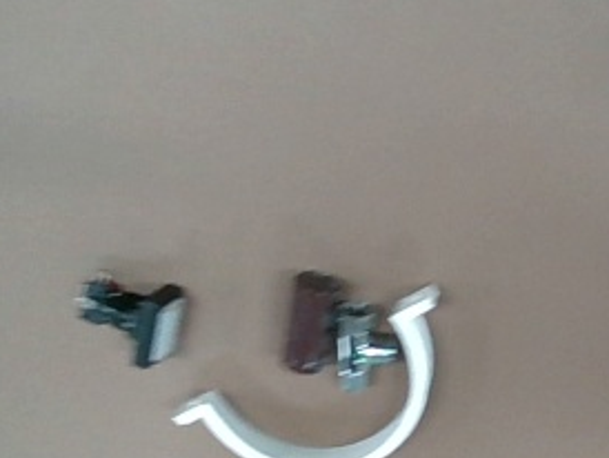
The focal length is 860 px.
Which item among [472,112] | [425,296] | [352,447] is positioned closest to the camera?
[472,112]

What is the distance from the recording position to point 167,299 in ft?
1.885

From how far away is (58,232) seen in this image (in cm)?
59.2

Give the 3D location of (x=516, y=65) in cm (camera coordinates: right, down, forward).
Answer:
(12.1, -9.3, 48.9)

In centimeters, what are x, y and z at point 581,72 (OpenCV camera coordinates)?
(15.7, -8.9, 48.2)

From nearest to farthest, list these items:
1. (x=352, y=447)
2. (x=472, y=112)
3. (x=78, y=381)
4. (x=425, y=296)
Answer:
1. (x=472, y=112)
2. (x=425, y=296)
3. (x=352, y=447)
4. (x=78, y=381)

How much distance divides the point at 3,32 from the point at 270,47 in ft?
0.527

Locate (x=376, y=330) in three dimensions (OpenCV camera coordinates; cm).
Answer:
(4.8, 6.6, 56.2)

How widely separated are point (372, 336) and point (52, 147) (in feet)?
0.758

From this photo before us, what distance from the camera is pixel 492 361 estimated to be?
55.2 cm

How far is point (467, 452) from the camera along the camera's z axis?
578 mm

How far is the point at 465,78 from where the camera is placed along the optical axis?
49.8cm

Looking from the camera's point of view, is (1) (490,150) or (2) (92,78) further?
(2) (92,78)

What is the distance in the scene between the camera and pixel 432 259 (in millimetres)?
538

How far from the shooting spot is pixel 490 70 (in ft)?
1.620

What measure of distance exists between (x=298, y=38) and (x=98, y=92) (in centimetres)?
12.8

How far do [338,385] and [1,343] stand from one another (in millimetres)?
237

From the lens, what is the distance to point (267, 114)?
20.98 inches

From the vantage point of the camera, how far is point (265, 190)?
0.550m

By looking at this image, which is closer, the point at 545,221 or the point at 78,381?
the point at 545,221

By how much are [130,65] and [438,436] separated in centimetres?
30.8

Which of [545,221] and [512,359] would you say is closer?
[545,221]
